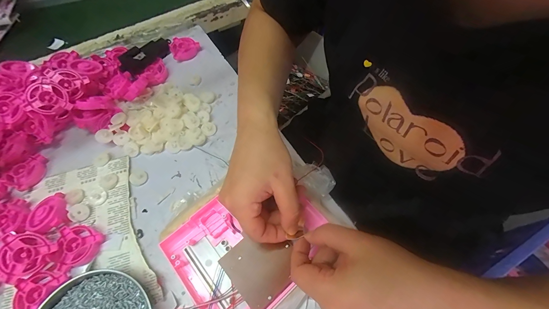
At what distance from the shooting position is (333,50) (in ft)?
0.936

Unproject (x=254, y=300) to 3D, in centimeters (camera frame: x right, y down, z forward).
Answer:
(-2.0, 15.2, 26.4)

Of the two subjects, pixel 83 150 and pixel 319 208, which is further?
pixel 83 150

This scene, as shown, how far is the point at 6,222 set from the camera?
0.328m

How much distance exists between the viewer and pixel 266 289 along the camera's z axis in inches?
10.57

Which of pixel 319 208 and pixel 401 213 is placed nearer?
pixel 319 208

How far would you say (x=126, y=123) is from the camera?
0.389 m

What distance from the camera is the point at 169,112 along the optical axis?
0.401 meters

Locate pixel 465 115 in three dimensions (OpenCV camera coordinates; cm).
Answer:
(14.3, -2.9, 19.1)

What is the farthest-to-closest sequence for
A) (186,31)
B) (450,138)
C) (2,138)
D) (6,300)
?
(186,31) > (2,138) > (6,300) > (450,138)

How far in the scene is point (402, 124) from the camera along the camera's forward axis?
0.236 meters

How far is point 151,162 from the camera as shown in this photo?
0.383m

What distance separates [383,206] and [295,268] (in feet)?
0.662

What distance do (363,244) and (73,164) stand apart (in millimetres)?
417

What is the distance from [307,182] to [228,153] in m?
0.133

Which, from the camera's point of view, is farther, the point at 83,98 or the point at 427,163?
the point at 83,98

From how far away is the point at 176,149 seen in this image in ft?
1.279

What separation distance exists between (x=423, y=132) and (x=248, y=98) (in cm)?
17.9

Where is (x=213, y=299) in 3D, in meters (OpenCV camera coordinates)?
(-0.063, 0.150, 0.263)

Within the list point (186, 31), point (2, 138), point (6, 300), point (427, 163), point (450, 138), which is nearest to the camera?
point (450, 138)

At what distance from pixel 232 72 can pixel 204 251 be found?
31.0cm

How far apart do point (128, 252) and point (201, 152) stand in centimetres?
16.0

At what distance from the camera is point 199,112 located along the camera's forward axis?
416 mm
